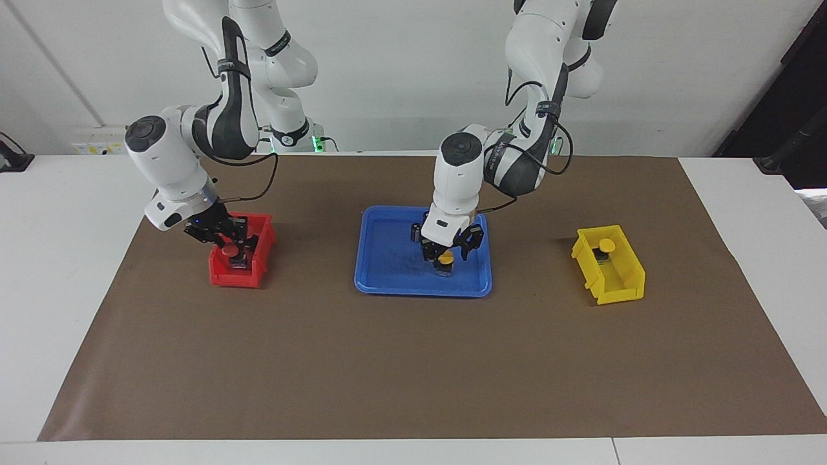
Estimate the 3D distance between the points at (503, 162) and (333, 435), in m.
0.620
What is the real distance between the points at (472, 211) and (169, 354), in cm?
72.8
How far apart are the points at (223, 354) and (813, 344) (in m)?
1.353
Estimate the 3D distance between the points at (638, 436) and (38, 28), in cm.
229.6
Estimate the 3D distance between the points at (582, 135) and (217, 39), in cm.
178.9
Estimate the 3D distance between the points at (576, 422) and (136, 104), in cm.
206.7
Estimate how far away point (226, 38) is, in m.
0.716
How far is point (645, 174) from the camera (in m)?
1.221
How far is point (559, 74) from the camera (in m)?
0.716
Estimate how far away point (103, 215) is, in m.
1.084
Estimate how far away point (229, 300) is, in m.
0.949
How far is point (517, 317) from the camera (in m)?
0.939
